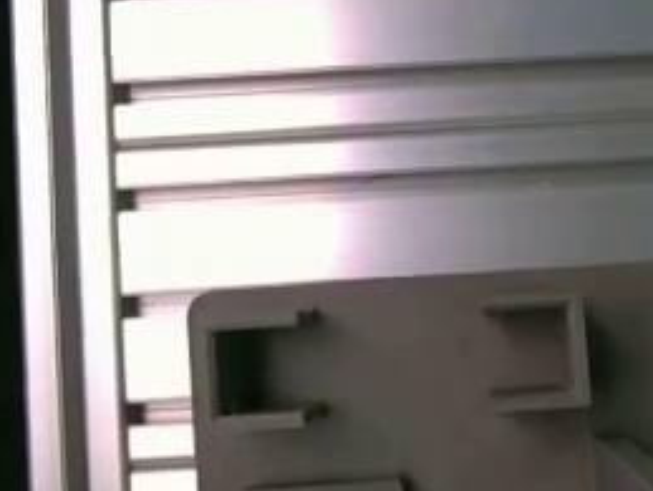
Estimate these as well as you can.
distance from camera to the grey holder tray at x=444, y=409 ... 36 cm
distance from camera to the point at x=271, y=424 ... 33 cm
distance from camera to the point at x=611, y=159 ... 36 cm
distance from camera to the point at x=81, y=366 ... 39 cm
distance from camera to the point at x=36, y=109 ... 39 cm
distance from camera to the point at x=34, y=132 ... 39 cm
